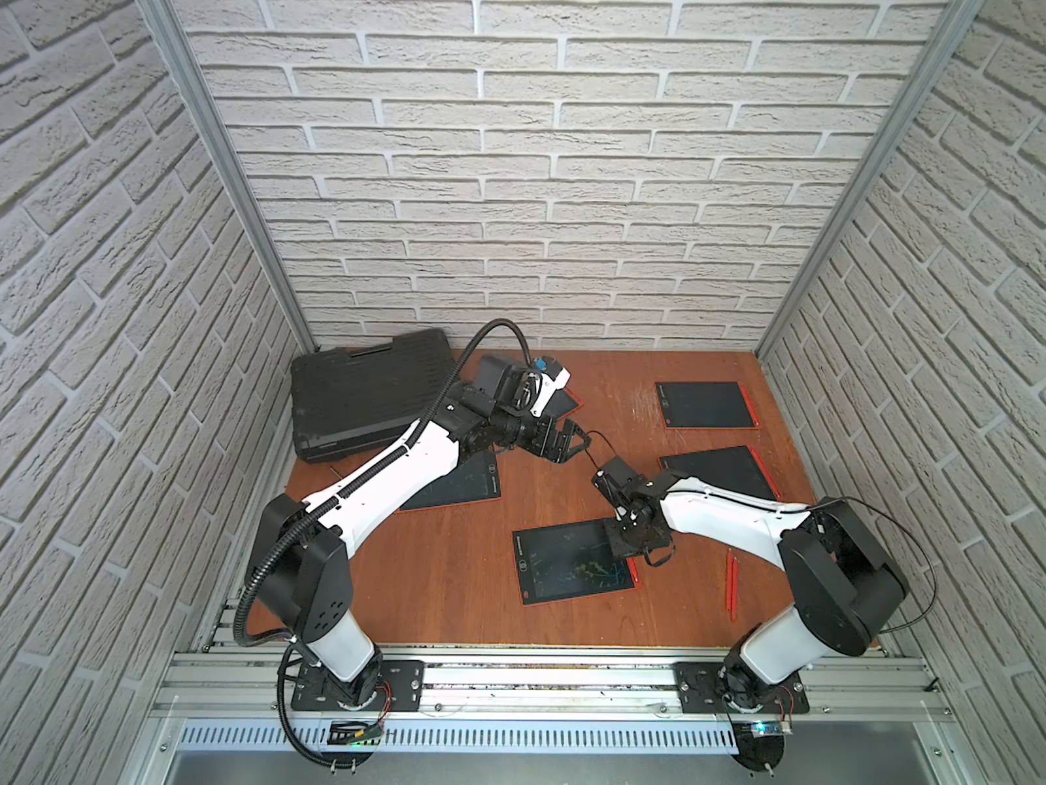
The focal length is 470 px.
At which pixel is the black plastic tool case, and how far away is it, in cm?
(357, 396), 106.4 cm
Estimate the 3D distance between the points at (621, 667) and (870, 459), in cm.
60.5
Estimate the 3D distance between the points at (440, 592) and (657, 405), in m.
0.636
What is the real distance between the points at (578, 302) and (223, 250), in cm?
75.7
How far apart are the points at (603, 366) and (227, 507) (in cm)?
88.3
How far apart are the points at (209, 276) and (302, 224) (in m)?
0.237
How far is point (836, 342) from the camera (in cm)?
99.3
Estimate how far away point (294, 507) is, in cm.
45.9
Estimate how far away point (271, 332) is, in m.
1.082
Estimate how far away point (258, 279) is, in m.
1.024
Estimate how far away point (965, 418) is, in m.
0.704
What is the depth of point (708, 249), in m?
1.047
